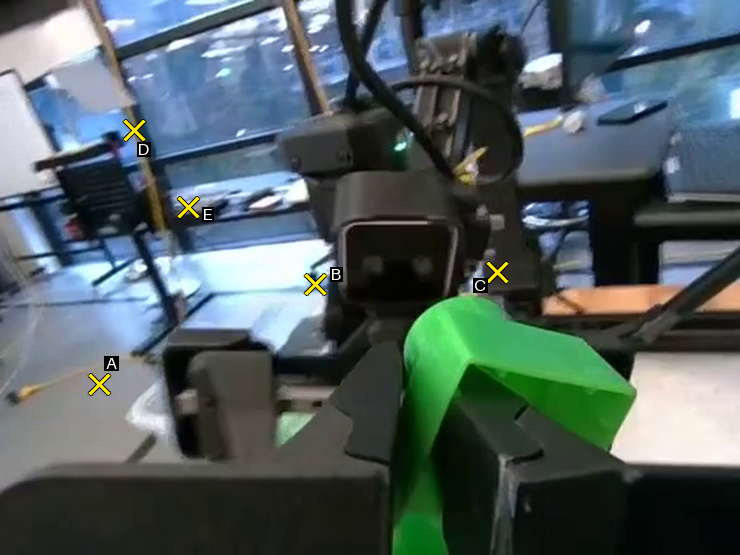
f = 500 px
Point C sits 0.62 metres from the camera.
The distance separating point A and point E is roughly 1.12 metres.
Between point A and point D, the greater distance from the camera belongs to point D.
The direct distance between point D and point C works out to 3.94 metres.
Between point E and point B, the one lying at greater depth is point B.
